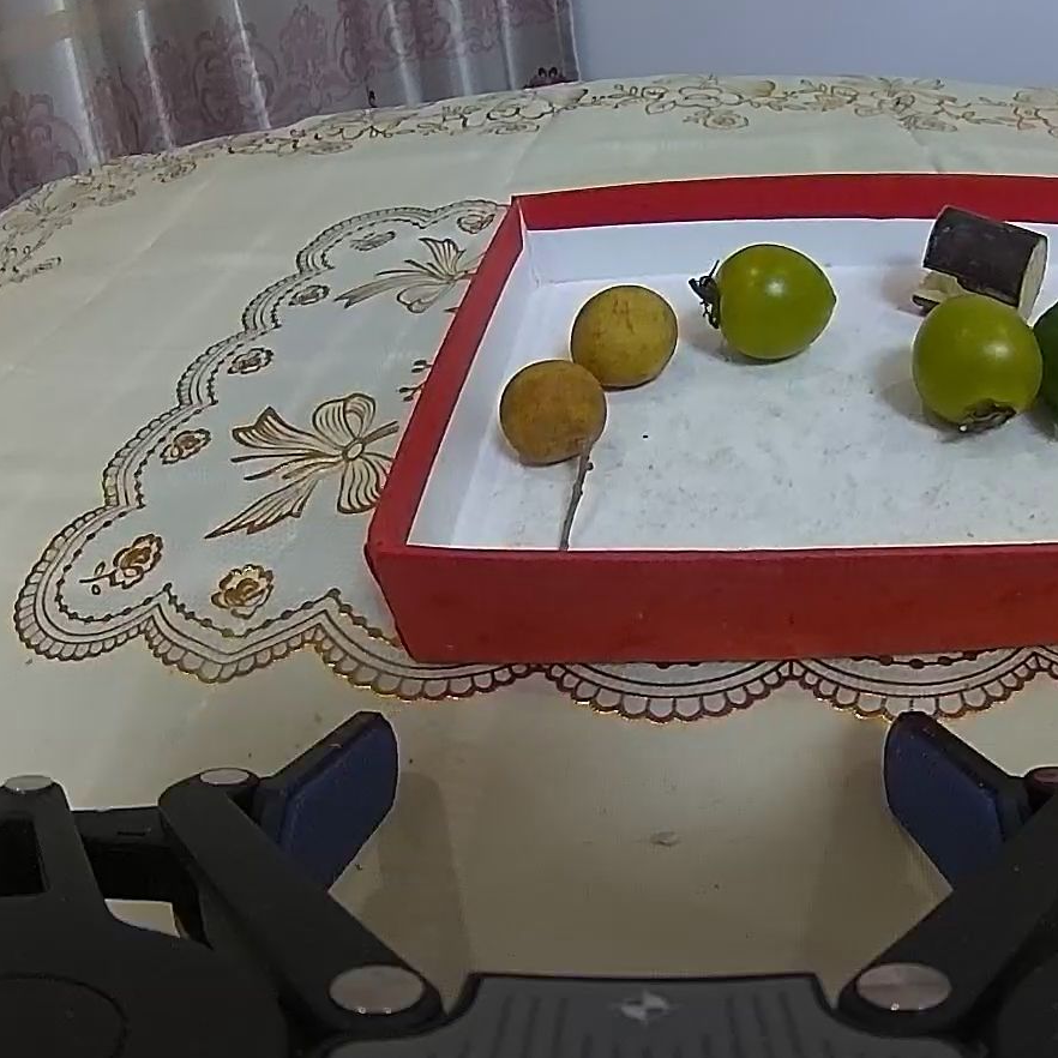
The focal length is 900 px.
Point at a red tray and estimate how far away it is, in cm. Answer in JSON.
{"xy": [891, 600], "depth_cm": 16.4}
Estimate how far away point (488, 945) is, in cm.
13.7
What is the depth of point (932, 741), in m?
0.120
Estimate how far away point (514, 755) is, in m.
0.168
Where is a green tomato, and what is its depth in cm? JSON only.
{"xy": [774, 301], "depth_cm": 24.7}
